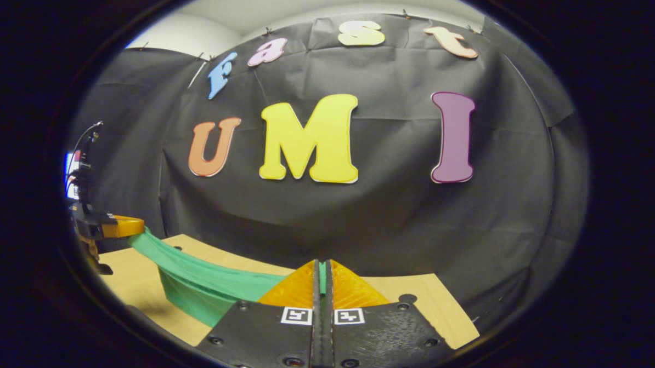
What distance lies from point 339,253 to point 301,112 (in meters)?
0.549

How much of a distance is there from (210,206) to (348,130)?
65.3 cm

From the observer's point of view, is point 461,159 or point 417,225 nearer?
point 461,159

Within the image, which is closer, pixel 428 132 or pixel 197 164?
pixel 428 132

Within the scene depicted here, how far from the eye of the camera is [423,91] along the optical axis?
40.8 centimetres

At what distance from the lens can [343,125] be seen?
1.634 ft

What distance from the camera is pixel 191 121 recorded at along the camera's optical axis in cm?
69.3

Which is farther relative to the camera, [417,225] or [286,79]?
[286,79]

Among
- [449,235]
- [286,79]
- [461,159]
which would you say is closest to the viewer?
[461,159]

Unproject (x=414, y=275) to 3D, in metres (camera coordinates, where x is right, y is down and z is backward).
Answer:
(0.309, 0.364, -0.481)

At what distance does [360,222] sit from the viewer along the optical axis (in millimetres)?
505

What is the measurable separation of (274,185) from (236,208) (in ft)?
0.657

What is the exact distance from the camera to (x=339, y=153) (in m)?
0.501

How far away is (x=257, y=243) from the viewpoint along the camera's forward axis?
0.601m

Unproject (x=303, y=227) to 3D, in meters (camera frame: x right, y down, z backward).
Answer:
(-0.078, 0.159, -0.542)

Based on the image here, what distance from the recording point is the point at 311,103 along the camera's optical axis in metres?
0.530

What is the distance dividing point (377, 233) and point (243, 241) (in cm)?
51.5

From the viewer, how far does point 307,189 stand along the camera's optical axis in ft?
1.747

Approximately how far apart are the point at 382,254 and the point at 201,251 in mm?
707

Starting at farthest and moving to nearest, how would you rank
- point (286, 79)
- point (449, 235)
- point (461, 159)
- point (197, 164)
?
point (197, 164) > point (286, 79) > point (449, 235) > point (461, 159)

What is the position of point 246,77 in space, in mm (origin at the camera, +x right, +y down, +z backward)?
(-397, -595, -636)

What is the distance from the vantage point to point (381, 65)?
0.458 m

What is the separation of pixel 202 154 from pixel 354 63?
2.562 ft
